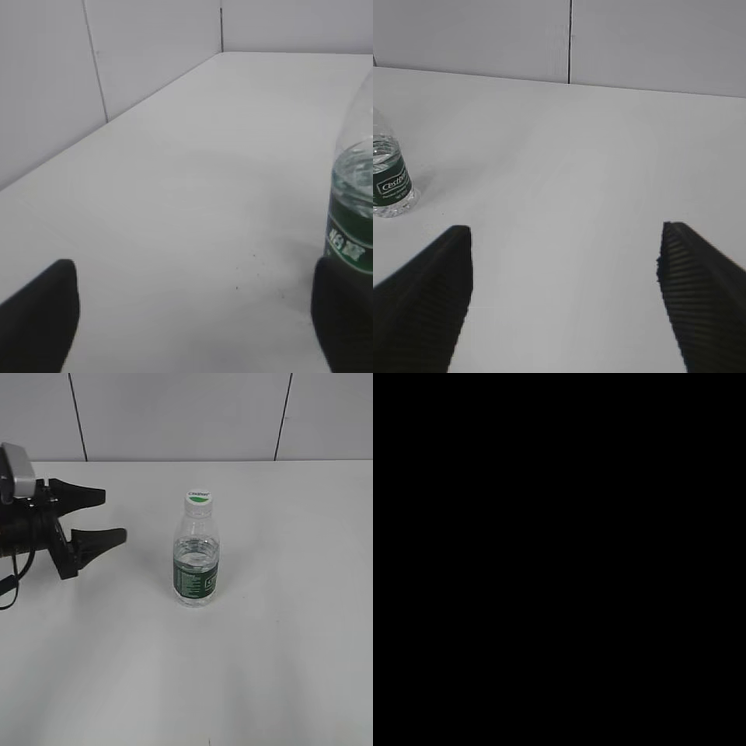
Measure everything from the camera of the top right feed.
From where this photo was taken, how far away is the dark green label located at (386, 186) in meters? Just the number.

0.445

Quick check: fingertips to the cestbon bottle located at (375, 151), along the approach axis, how far in meters? Just the number.

0.300

Measure the sideways offset of the dark green label located at (386, 186) from the jaws. Report lengths in meters. Just the number. Positive means right.

-0.206

Is the cestbon bottle located at (375, 151) located on the left relative to the gripper in this image?

yep

